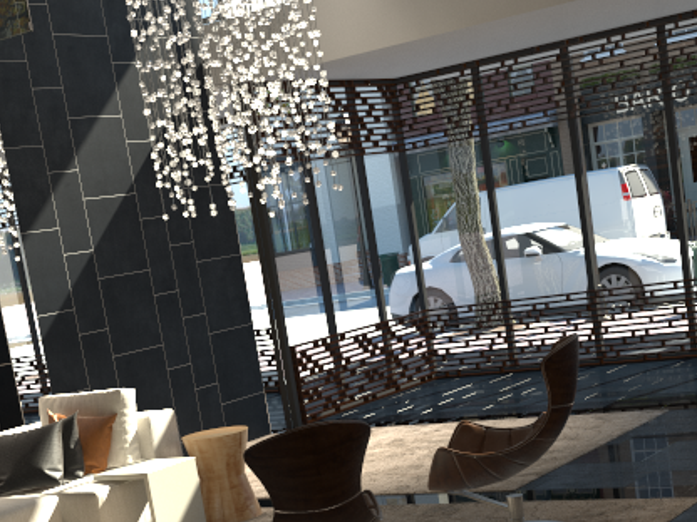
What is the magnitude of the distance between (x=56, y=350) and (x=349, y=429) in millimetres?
5233

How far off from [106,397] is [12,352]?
5.13 ft

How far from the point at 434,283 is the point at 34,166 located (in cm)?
491

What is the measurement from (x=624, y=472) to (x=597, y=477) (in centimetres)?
16

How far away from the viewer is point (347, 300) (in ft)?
42.3

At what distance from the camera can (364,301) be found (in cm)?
1311

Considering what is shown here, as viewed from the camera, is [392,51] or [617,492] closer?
[617,492]

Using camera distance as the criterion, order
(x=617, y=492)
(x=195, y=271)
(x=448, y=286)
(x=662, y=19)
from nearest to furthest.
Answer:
(x=617, y=492) < (x=195, y=271) < (x=662, y=19) < (x=448, y=286)

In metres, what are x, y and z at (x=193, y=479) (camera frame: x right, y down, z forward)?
(-0.85, 1.19, 7.84)

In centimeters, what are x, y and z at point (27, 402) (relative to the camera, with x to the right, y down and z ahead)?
(-215, 94, 961)

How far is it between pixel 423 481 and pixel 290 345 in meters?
3.70

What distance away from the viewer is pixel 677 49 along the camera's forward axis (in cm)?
1227

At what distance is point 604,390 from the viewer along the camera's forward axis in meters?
11.3

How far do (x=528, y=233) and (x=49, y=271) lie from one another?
492 cm

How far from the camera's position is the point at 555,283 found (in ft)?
43.1

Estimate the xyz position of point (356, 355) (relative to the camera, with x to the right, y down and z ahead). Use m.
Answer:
(0.07, 0.83, 12.71)

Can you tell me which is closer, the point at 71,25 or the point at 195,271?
the point at 71,25

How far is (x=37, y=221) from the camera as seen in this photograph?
992 cm

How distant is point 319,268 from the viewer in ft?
41.3

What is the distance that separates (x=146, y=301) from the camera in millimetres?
10721

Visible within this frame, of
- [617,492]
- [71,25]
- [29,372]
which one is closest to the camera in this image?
[617,492]

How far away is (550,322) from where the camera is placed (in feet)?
43.3

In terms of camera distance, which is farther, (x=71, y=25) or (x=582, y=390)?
(x=582, y=390)
